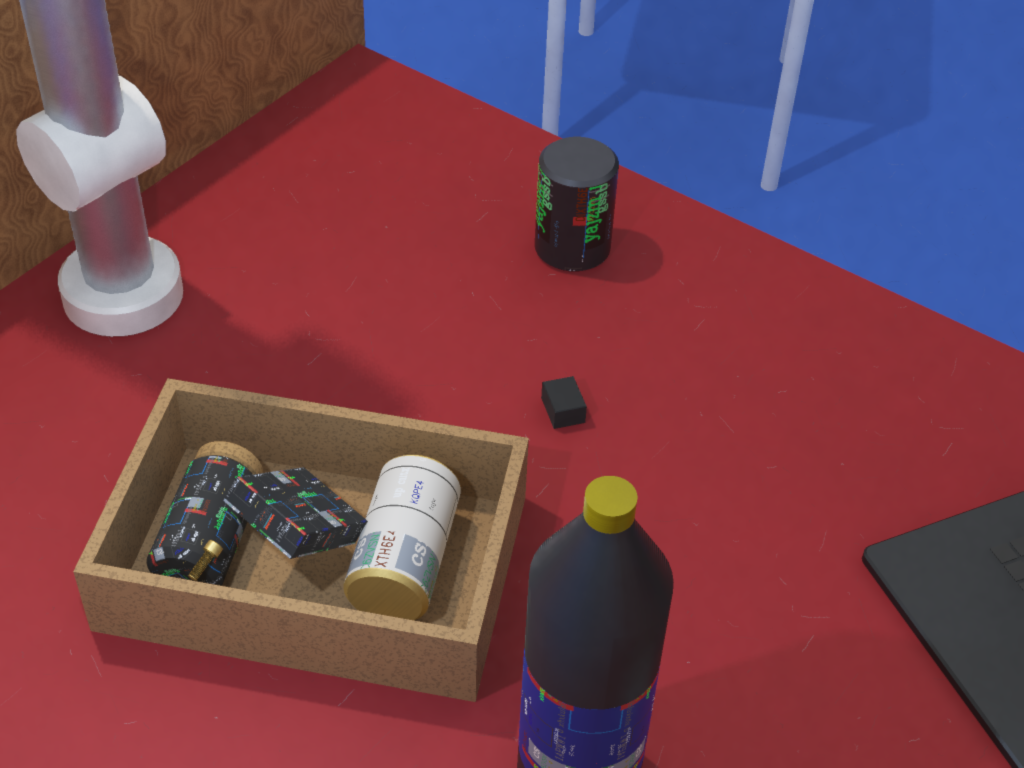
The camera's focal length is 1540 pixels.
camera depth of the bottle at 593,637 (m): 0.91
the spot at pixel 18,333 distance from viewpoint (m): 1.40
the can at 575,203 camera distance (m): 1.41
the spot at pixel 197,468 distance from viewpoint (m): 1.21
